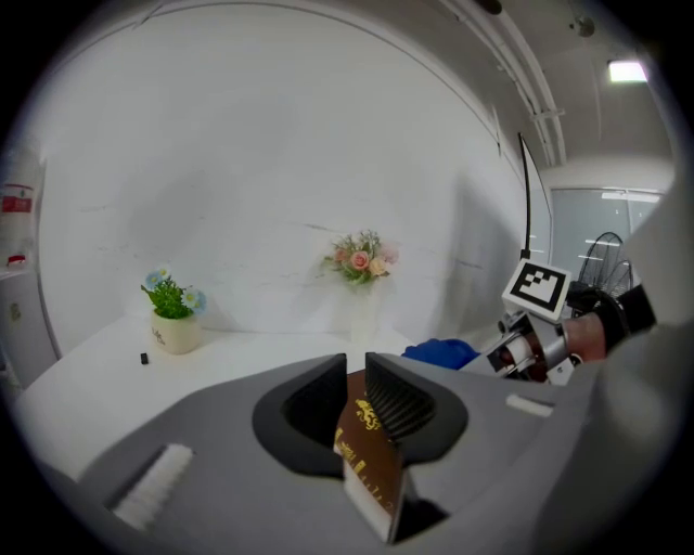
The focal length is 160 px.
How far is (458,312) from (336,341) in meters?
0.693

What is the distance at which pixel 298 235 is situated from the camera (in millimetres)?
408

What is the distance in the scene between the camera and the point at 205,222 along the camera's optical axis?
0.311 metres

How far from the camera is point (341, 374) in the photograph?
98 millimetres

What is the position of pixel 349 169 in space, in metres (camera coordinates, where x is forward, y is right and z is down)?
(0.428, 0.004, -0.311)

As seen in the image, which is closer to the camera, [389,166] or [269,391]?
[269,391]

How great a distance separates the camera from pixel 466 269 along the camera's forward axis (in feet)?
2.405

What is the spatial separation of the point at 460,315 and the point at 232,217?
105.9cm

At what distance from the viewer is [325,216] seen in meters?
0.426

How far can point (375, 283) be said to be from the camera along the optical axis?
0.420 m

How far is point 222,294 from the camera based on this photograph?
0.353m

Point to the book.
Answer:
[370,461]

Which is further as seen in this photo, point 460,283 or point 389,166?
point 460,283

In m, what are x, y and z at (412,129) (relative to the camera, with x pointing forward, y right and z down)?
(0.488, 0.252, -0.574)

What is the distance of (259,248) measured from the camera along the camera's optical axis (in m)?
0.375

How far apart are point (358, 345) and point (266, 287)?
29.6 cm

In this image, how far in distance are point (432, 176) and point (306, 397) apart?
75.7 cm

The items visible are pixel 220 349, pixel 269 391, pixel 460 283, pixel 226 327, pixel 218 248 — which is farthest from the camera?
pixel 460 283
